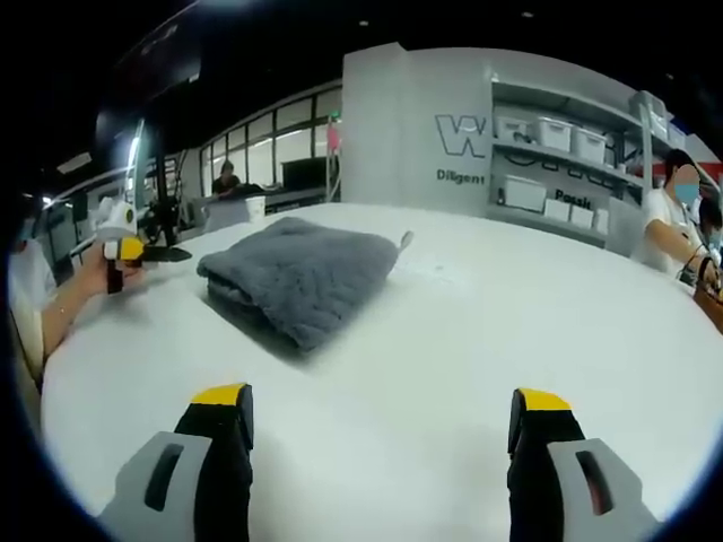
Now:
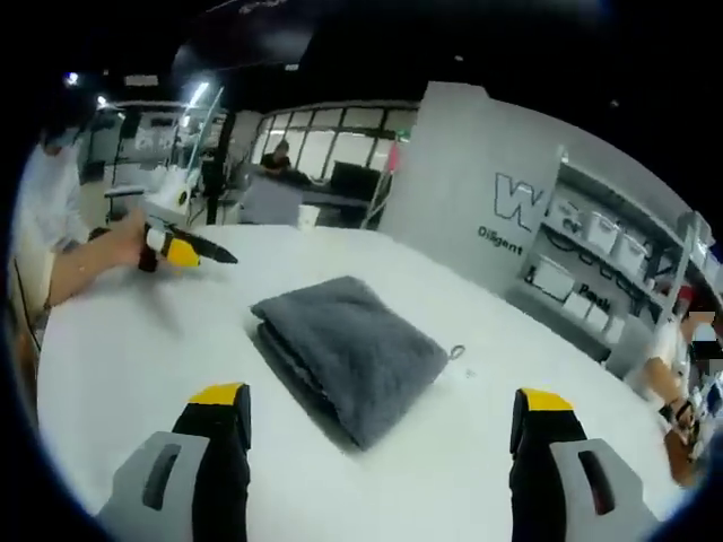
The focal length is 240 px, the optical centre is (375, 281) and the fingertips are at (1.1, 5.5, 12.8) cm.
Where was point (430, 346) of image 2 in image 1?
[376, 240]
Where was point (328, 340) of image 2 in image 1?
[261, 262]
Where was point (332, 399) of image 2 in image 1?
[268, 310]
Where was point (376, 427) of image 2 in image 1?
[323, 324]
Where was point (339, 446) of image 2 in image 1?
[287, 360]
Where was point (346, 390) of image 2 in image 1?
[283, 298]
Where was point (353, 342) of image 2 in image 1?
[290, 257]
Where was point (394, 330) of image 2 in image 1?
[335, 238]
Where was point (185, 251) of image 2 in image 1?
[133, 244]
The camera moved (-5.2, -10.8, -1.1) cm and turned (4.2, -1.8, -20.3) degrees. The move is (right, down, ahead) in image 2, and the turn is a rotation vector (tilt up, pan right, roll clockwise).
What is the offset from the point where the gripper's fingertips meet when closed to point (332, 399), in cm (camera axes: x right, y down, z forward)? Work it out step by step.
In image 1: (268, 310)
Lens distortion: too large to triangulate
Depth by eye ~ 20.0 cm
Right of the camera ~ -3.9 cm
Down from the camera ~ 10.9 cm
Offset = (right, down, depth) - fingertips = (-3.9, 10.9, 20.0) - (1.1, 5.5, 12.8) = (-5.0, 5.4, 7.2) cm
Would the fingertips close on that exact spot? no
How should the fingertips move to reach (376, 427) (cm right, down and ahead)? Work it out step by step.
In image 1: (323, 324)
Lens distortion: too large to triangulate
Depth by eye ~ 19.6 cm
Right of the camera ~ 0.1 cm
Down from the camera ~ 13.8 cm
Offset = (right, down, depth) - fingertips = (0.1, 13.8, 19.6) - (1.1, 5.5, 12.8) = (-1.0, 8.3, 6.8) cm
Would the fingertips close on that exact spot? no
